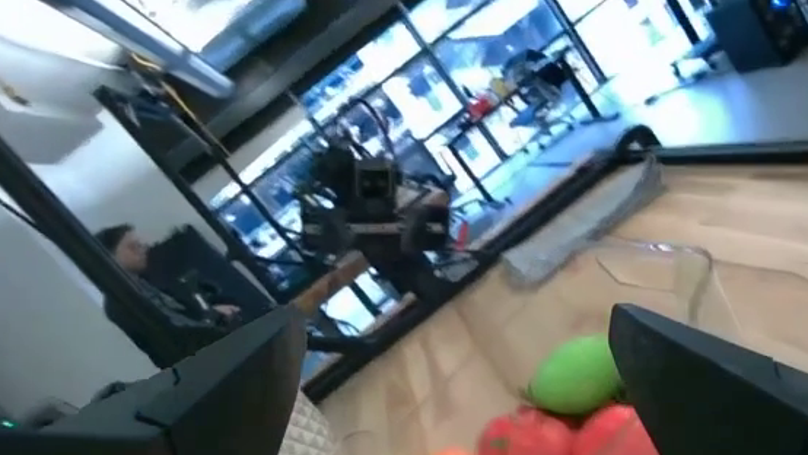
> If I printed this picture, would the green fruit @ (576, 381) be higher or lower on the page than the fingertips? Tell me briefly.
In the picture, the green fruit @ (576, 381) appears lower than the fingertips.
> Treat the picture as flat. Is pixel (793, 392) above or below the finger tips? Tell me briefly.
Pixel (793, 392) appears below the finger tips in the picture.
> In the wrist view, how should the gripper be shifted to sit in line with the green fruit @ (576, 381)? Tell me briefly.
Shift 8.7 cm to the right and 13.8 cm down.
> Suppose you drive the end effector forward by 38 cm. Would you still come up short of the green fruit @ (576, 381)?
No
